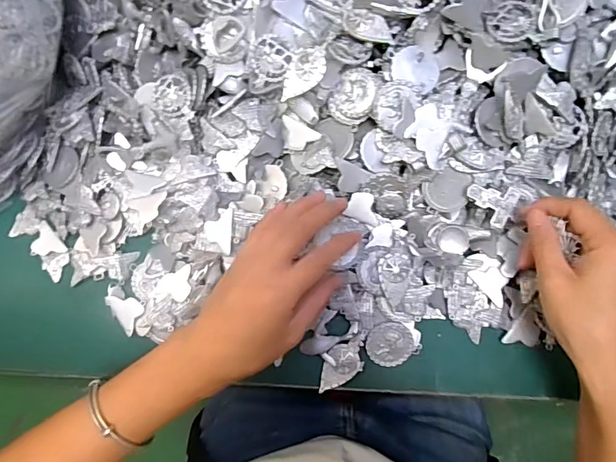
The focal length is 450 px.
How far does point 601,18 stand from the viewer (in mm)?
333

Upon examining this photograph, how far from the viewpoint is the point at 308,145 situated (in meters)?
0.364

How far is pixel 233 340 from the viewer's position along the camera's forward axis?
289 mm

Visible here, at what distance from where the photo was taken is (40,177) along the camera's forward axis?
393 millimetres

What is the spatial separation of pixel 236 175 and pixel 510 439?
977mm

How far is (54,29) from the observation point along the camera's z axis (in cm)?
34.8

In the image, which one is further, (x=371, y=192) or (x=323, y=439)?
(x=323, y=439)

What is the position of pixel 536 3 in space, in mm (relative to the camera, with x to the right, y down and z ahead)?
(169, -168, 328)

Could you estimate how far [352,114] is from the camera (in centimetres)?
34.9

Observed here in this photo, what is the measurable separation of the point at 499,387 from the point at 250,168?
27.0 cm

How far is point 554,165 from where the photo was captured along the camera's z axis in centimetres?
35.8

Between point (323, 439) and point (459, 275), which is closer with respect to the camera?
point (459, 275)

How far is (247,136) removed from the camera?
0.361 m

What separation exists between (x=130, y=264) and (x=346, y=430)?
0.272 meters

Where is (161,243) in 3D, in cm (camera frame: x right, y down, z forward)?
(-12.5, 1.0, 38.0)

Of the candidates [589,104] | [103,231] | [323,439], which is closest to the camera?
[589,104]

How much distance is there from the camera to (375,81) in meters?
0.339

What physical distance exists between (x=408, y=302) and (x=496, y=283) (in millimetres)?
75

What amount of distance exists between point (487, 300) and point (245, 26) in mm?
289

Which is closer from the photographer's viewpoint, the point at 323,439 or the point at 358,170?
the point at 358,170

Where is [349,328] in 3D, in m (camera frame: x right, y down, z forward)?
(0.034, 0.079, 0.363)

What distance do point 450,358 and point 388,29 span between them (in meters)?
0.263

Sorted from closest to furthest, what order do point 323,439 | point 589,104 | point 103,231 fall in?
point 589,104
point 103,231
point 323,439
